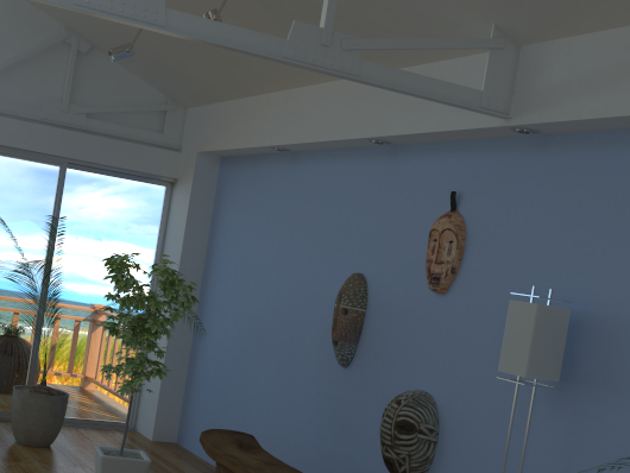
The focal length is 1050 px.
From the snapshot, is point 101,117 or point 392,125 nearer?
point 392,125

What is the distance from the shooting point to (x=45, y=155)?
7.68 meters

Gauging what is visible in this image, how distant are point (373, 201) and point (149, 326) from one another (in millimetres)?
1443

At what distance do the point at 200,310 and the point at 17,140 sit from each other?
1832 millimetres

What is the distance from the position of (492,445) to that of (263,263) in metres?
2.69

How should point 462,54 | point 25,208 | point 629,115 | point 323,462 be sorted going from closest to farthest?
point 629,115 < point 462,54 < point 323,462 < point 25,208

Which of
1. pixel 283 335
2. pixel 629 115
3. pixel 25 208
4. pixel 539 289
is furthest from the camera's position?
pixel 25 208

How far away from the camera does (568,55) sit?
4457 millimetres

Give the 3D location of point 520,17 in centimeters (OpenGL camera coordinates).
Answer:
(84, 90, -451)

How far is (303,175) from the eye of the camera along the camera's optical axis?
6.77 meters

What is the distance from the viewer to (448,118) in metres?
5.12

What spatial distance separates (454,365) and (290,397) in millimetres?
1624

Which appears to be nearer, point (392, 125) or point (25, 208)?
point (392, 125)

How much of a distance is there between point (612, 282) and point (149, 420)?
4.53 m

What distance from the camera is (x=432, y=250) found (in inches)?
211

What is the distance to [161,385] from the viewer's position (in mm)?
7824

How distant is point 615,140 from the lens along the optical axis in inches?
174

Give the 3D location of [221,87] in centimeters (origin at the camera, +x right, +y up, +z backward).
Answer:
(-65, 102, -730)

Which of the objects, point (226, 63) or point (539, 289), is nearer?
point (539, 289)

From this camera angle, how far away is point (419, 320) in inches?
213

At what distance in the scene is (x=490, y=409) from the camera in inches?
190

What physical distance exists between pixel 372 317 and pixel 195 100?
9.29ft

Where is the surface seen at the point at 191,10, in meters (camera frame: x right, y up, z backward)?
(-0.72, 1.32, -6.23)
